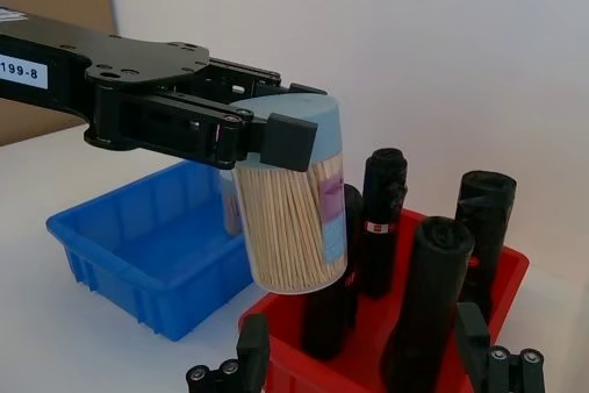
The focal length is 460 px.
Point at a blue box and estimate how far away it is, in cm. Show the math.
Pixel: (150, 245)
Endpoints: (90, 288), (225, 231)
Span in the image = sqrt((225 - 90)^2 + (288 - 231)^2) = 147 px
Physical span ≈ 16.3 cm
Depth = focal length * physical span / span in the image = 460 * 16.3 / 147 = 51.0 cm
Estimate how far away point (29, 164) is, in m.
0.678
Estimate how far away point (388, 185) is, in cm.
41.9
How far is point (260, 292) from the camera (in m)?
0.482
